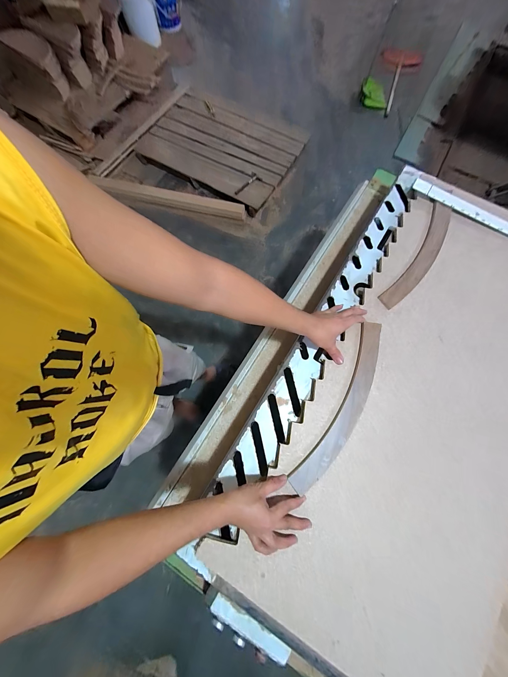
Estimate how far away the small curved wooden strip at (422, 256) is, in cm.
66.5
